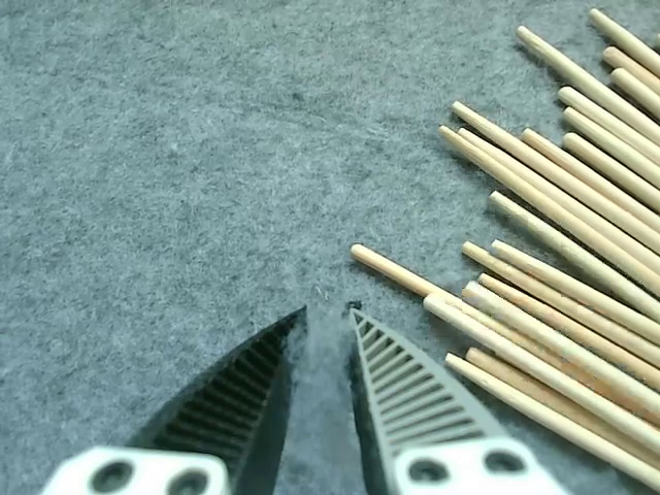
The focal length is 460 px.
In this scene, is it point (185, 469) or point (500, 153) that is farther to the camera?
point (500, 153)

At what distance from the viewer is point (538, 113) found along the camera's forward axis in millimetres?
187

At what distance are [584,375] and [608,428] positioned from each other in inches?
0.63

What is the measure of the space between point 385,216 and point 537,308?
0.064 meters

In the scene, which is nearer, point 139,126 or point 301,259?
point 301,259

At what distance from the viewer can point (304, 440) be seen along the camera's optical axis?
0.510 ft

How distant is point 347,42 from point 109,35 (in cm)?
13.3

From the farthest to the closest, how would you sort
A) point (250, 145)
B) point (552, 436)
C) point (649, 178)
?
point (250, 145) → point (649, 178) → point (552, 436)

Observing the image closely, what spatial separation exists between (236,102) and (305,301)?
0.105 metres

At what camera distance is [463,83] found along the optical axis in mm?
200

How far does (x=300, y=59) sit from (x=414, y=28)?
55 mm

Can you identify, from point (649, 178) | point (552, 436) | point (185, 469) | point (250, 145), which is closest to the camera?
point (185, 469)

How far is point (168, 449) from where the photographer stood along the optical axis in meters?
0.081

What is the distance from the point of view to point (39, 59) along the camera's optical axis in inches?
10.13

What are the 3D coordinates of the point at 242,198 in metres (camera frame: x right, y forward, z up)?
(-0.037, 0.198, 0.020)

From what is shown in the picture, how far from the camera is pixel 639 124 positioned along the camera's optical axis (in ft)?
0.566

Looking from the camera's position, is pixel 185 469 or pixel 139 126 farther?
pixel 139 126

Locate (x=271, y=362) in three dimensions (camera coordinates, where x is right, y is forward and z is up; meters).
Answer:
(-0.014, 0.112, -0.028)

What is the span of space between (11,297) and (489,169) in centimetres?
20.4

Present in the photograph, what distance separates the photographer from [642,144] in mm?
169

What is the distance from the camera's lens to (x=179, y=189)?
0.675ft

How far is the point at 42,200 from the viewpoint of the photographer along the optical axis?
21.7cm

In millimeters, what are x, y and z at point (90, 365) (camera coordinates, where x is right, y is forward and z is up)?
(-93, 181, -46)
